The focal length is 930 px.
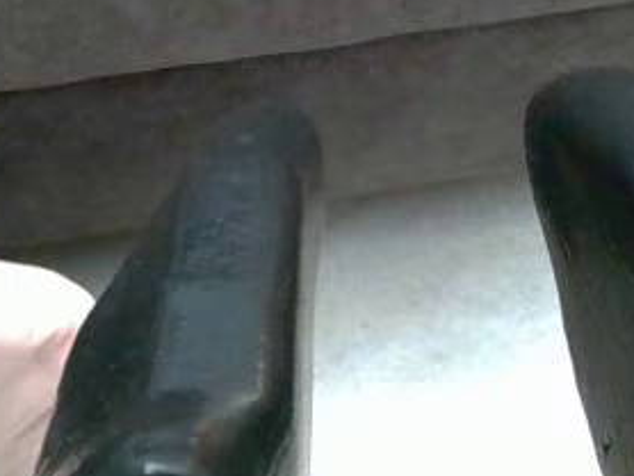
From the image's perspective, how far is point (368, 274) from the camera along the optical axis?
59.8cm

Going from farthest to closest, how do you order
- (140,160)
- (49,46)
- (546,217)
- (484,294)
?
(484,294)
(140,160)
(49,46)
(546,217)

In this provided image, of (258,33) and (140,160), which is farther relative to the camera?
(140,160)

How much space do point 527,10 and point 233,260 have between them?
35.7cm

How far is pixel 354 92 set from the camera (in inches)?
16.90

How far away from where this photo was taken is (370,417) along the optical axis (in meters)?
0.54

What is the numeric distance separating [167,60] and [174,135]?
6.1 cm

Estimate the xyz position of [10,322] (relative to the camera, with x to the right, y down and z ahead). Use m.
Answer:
(-0.103, 0.028, 0.312)

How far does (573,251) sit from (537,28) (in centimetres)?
34.4

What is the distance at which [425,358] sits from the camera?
0.56m

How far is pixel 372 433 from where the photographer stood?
530 mm

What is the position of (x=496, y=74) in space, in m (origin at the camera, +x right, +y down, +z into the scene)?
(0.084, -0.078, 0.429)

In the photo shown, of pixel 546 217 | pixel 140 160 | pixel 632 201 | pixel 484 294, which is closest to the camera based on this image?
pixel 632 201

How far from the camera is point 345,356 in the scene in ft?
1.85

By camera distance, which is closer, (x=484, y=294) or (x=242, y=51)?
(x=242, y=51)

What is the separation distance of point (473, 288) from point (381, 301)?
2.28 inches

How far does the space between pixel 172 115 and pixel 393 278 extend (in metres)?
0.22

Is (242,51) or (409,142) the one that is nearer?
(242,51)

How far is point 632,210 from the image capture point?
70mm

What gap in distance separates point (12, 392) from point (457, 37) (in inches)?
9.24

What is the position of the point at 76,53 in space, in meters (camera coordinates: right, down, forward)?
(-0.101, -0.078, 0.381)

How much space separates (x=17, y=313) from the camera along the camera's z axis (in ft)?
1.03

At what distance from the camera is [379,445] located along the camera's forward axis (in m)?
0.53
